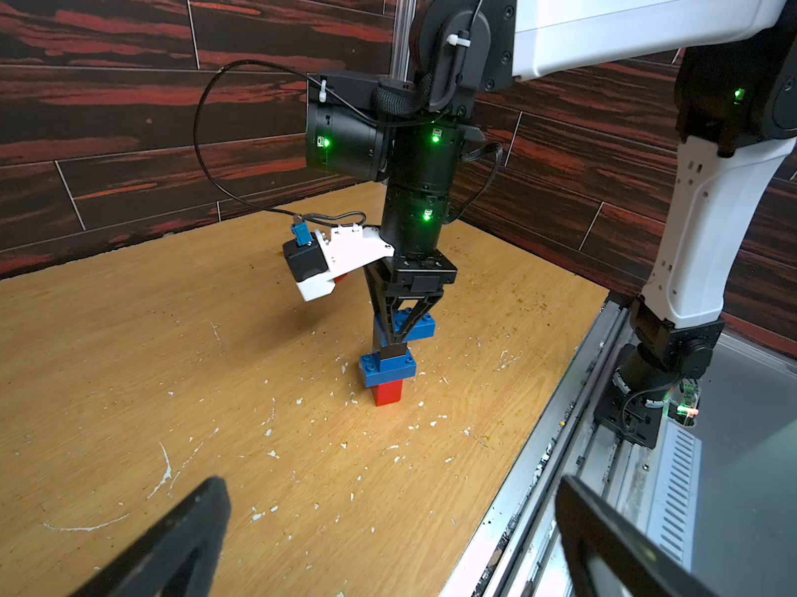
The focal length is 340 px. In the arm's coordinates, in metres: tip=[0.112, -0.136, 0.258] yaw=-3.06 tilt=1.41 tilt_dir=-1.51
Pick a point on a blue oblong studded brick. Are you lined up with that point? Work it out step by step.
Blue oblong studded brick: pixel (386, 368)
Spot straight below the gripper: below the picture
Gap right in the picture ≈ 0.026 m
Gap up in the picture ≈ 0.218 m
Picture right, in the arm's axes = (cos(yaw), sin(yaw)) = (cos(-3.06), sin(-3.06)) = (-0.997, -0.082)
Picture up, in the arm's axes = (-sin(yaw), cos(yaw)) = (0.082, -0.997)
Move = gap right × picture right + gap up × picture up = 0.026 × (-0.997, -0.082) + 0.218 × (0.082, -0.997) = (-0.008, -0.219) m
Target = tip + move = (0.112, -0.136) + (-0.008, -0.219) = (0.104, -0.355) m
Distance to move = √((-0.008)² + (-0.219)²) = 0.219 m
Lined up (within 0.02 m)? 0.219 ≥ 0.02, so no
